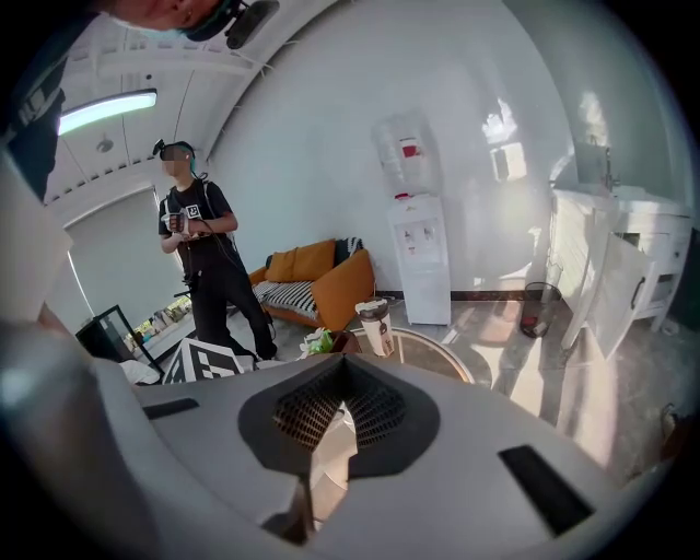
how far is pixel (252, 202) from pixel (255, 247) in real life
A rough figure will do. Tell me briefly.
The segment joining pixel (255, 247) and pixel (252, 202) has a length of 2 ft.
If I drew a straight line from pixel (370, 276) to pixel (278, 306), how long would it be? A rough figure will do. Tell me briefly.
In the real scene, pixel (370, 276) and pixel (278, 306) are separated by 3 ft, point to point.
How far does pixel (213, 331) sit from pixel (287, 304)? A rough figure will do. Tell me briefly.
Straight-line distance, pixel (287, 304) to pixel (213, 331): 2 ft.
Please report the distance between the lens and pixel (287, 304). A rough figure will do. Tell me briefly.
Measured from the camera, pixel (287, 304) is 4 ft away.
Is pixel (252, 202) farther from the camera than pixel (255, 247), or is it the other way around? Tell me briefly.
Between pixel (252, 202) and pixel (255, 247), the one lying at greater depth is pixel (255, 247).
